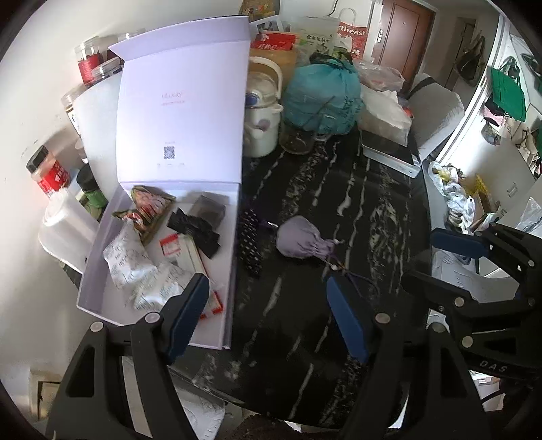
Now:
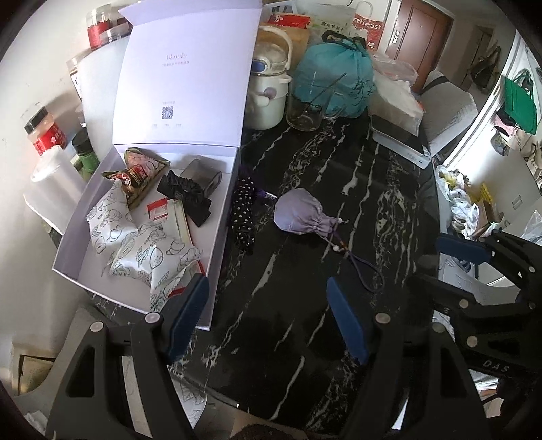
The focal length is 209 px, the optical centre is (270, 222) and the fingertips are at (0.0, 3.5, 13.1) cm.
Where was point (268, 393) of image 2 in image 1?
[283, 397]
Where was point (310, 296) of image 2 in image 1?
[314, 311]
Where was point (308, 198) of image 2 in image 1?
[306, 226]
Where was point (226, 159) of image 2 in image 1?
[229, 194]
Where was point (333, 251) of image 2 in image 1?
[331, 270]
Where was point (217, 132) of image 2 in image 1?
[218, 169]
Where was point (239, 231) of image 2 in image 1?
[247, 261]
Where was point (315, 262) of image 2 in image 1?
[316, 281]
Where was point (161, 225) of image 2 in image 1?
[175, 259]
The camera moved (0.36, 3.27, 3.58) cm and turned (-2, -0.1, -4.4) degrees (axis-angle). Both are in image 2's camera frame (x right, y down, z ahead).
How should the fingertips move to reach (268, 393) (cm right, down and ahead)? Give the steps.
In image 1: (283, 397)
Lens distortion: too large to triangulate
Depth by eye ~ 18.7 cm
Right of the camera ~ -0.3 cm
Down from the camera ~ 20.4 cm
From the fingertips = (right, down, depth) - fingertips = (-0.3, 20.4, 18.7) - (0.0, 3.5, 13.1) = (-0.3, 16.9, 5.6) cm
If I closed now, would that point be between the fingertips? no
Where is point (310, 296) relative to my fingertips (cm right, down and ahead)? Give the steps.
In image 1: (314, 311)
Lens distortion: too large to triangulate
Depth by eye ~ 24.8 cm
Right of the camera ~ 5.0 cm
Down from the camera ~ 9.4 cm
From the fingertips = (right, down, depth) - fingertips = (5.0, 9.4, 24.8) - (0.0, 3.5, 13.1) = (5.0, 5.9, 11.7) cm
If I closed now, would that point be between the fingertips? no
